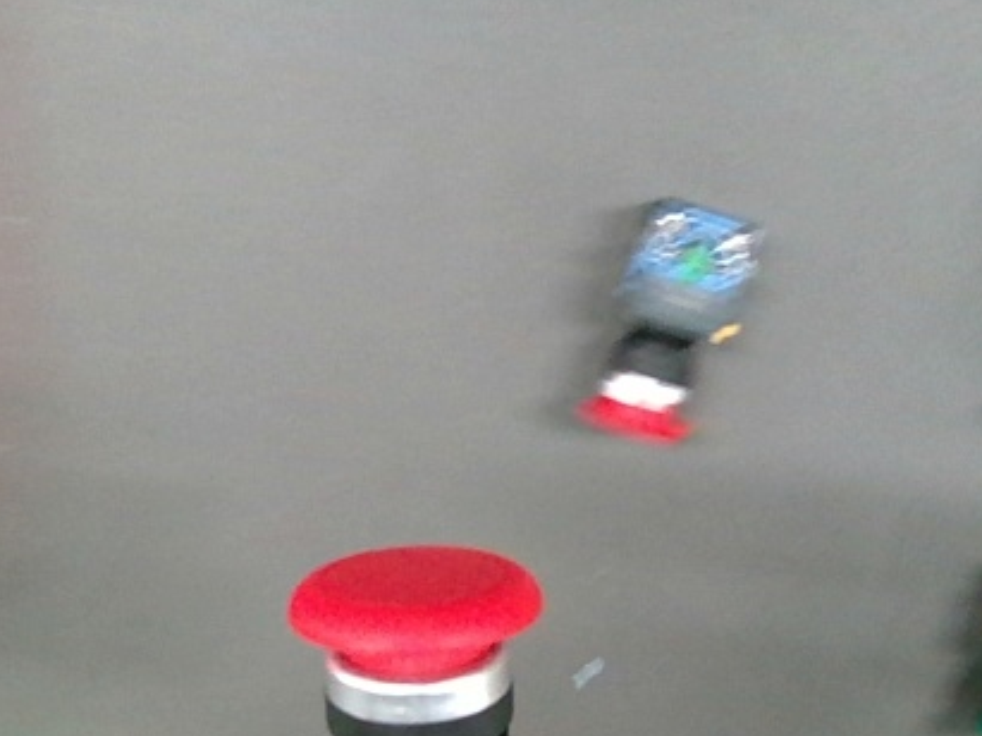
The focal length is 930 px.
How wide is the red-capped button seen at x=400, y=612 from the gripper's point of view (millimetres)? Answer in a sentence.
From the image, the width of the red-capped button seen at x=400, y=612 is estimated at 37mm.
